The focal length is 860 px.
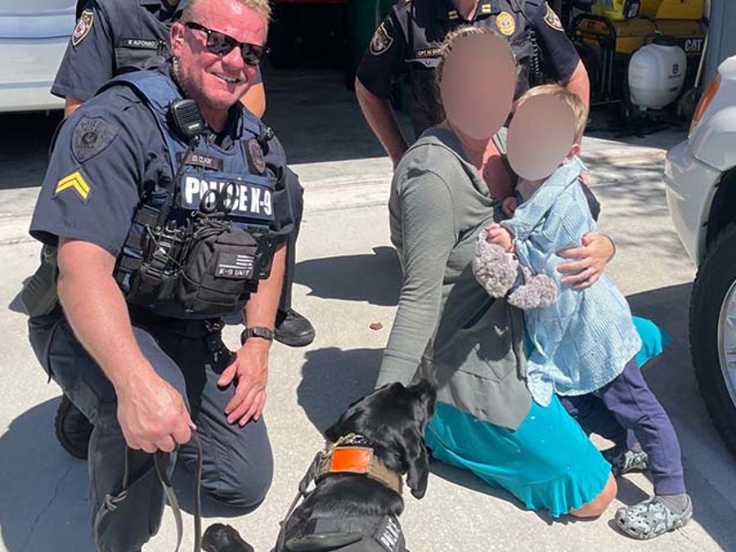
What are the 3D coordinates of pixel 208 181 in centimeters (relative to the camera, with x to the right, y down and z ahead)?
(-41, -24, 224)

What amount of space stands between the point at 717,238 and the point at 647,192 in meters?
2.83

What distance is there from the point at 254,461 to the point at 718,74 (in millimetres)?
1966

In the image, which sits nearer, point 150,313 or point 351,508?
point 351,508

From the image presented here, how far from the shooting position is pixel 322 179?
5.80 metres

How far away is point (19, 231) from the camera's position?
189 inches

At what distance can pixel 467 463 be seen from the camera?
2.66 metres

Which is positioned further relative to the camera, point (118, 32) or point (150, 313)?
point (118, 32)

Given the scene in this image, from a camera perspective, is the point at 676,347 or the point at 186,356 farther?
the point at 676,347

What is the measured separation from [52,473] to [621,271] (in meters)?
2.76

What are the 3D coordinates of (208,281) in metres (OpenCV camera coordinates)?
(-0.41, 0.01, 2.23)

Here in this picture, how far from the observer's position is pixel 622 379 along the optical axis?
8.25ft

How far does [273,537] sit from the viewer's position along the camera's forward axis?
2.51 meters

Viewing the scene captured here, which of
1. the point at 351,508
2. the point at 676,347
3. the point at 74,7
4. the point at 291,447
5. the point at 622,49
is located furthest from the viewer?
the point at 622,49

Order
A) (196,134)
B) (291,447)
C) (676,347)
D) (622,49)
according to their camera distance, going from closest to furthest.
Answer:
1. (196,134)
2. (291,447)
3. (676,347)
4. (622,49)

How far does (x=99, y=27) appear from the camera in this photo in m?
3.13

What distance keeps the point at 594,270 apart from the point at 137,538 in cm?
142

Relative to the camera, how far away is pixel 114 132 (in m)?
2.12

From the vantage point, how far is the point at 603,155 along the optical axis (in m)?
6.16

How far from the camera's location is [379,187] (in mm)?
5583

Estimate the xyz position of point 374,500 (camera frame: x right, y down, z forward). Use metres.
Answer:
(0.02, 0.48, 1.84)

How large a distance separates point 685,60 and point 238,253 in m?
5.72

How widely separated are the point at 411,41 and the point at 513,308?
1478mm
